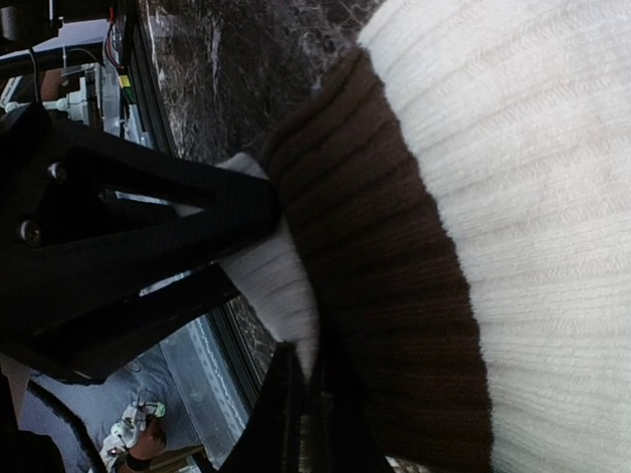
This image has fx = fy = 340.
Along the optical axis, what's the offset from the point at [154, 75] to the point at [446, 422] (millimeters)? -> -137
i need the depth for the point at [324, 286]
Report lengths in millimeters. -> 85
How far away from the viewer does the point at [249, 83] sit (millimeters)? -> 99
